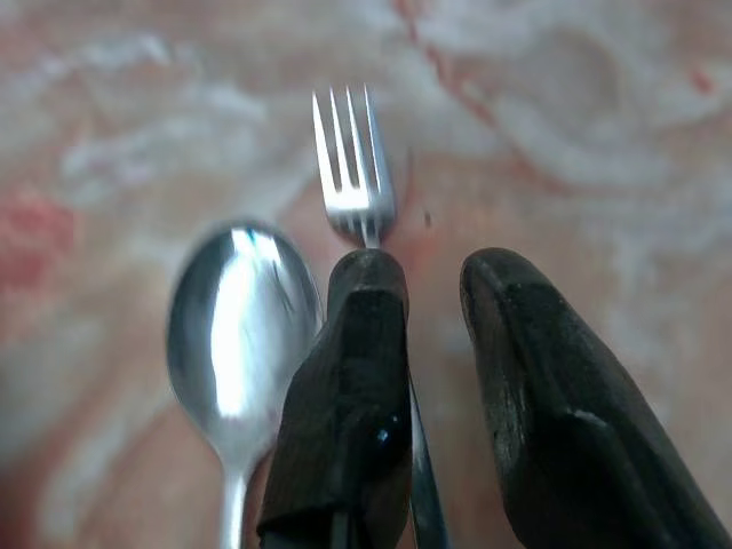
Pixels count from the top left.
Query: Let me know the depth of the point at (427, 34). (Unit: inches) A rough figure will do.
Result: Close to 8 inches.
Query: How far is the fork at pixel (364, 204) from me, looking through this camera? (Unit: inches) A rough figure will do.
Result: It's roughly 6 inches from the lens.
Query: Is the point at (493, 111) farther from the camera than the point at (483, 301), or is it the other way around?
Result: It's the point at (493, 111).
Query: How far away does the point at (109, 255) sit from the point where this was shot? (Unit: inches) A rough figure will do.
Result: That's 6 inches.
Query: How far is the point at (92, 304) from me, looking through this camera? (Unit: inches) A rough figure will do.
Result: About 5 inches from the camera.
Query: distance from camera to the point at (383, 211)? (Unit: inches) A rough figure will do.
Result: Depth: 6 inches.
